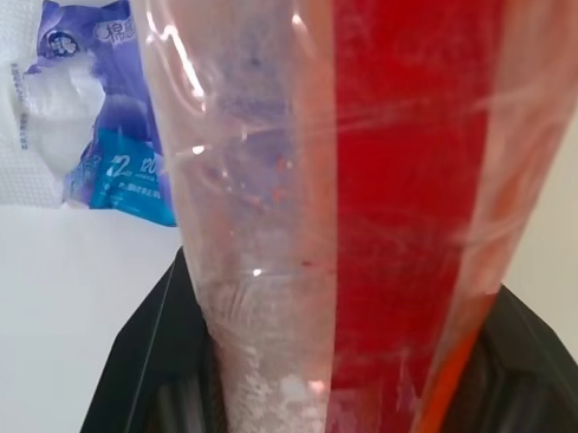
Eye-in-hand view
Estimate the distance between the camera and point (170,333).
A: 4.3 inches B: 1.6 inches C: 2.6 inches D: 7.1 inches
Answer: C
Depth reading at point (368,406)?
A: 2.6 inches B: 4.3 inches C: 7.2 inches
Answer: A
If I drew a straight line from point (383,428) to point (234,308), how long would it be?
A: 1.1 inches B: 2.1 inches
Answer: A
What's the length of the vector from point (368,406) to point (193,265)?
A: 0.8 inches B: 1.2 inches
Answer: B
What's the 3D distance point (357,364) to point (170,333)?
A: 1.0 inches B: 0.6 inches
Answer: A
i need the depth for point (357,364)
A: 0.6 inches B: 2.5 inches C: 1.3 inches
Answer: B
How far back from the lens is point (234,308)?
A: 1.2 inches B: 2.4 inches
Answer: B
Checking: how far is point (221,404) from my camera right now?
A: 5.0 inches B: 2.7 inches
Answer: B
